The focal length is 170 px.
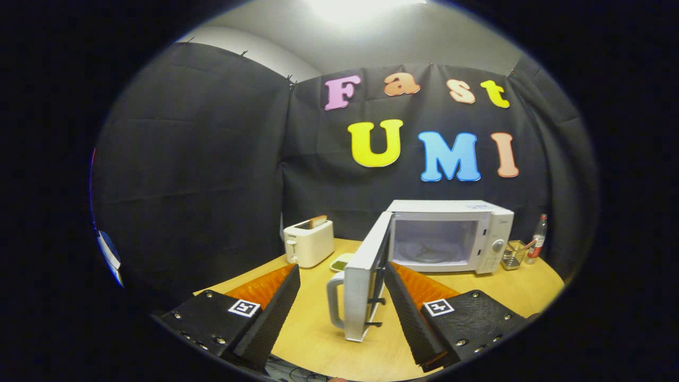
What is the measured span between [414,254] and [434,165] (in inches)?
21.31

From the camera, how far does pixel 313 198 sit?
1.001m

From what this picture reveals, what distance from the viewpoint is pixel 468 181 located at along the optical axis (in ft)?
2.447

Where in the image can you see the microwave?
(450, 234)

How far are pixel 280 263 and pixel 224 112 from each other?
0.874 metres

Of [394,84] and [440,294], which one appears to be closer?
[440,294]

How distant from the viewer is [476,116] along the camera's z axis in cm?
68.1

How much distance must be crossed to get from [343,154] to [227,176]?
2.087 feet

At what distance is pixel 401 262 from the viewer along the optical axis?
52.2cm

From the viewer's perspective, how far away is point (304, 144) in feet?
3.257

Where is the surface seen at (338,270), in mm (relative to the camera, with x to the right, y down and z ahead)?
(-20, 280, 538)

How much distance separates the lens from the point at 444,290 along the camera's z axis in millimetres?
84

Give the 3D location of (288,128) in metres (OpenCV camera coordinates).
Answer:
(-0.358, -0.514, 1.004)

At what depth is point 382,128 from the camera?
2.907 ft

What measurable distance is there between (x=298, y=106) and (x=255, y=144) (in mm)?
453

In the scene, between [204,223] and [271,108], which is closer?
[204,223]

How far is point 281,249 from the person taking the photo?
0.996 m

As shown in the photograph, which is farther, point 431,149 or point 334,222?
point 334,222
